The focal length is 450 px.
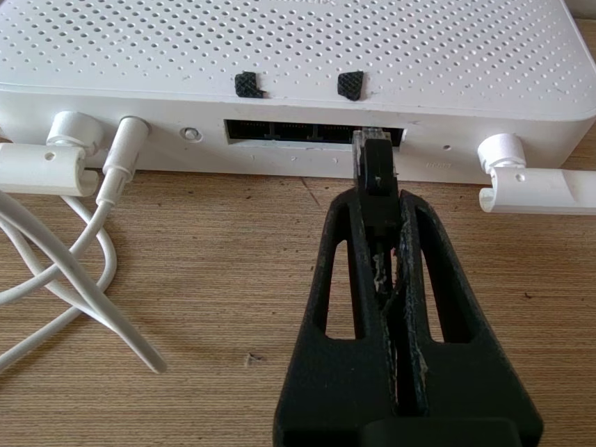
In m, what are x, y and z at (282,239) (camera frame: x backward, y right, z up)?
(-0.148, -0.005, -0.005)

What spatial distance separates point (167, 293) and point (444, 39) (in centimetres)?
12.2

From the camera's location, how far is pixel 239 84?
0.447 feet

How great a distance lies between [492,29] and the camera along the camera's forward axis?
0.152 m

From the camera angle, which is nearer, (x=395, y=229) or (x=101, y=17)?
(x=395, y=229)

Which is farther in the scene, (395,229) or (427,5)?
(427,5)

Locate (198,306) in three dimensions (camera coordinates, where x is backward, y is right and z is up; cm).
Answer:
(-13.7, -2.9, -2.5)

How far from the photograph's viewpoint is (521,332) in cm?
13.1

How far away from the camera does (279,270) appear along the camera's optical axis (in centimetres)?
14.2

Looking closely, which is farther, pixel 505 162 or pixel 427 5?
pixel 427 5

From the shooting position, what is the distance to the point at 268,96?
0.135 metres

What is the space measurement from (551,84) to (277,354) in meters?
0.121

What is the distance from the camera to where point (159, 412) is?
0.396ft

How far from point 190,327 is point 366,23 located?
0.376 ft

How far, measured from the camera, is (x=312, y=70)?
0.462 feet

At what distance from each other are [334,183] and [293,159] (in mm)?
18

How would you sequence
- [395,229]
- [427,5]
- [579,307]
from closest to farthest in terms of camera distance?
[395,229] < [579,307] < [427,5]

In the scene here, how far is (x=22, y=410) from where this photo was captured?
0.122 metres

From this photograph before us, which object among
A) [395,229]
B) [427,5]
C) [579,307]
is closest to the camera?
[395,229]

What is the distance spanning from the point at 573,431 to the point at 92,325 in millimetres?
137

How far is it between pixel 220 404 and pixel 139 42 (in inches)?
4.40

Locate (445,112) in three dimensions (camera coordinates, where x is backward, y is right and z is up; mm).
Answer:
(-133, 45, 34)

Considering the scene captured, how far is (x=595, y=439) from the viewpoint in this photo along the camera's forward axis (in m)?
0.113
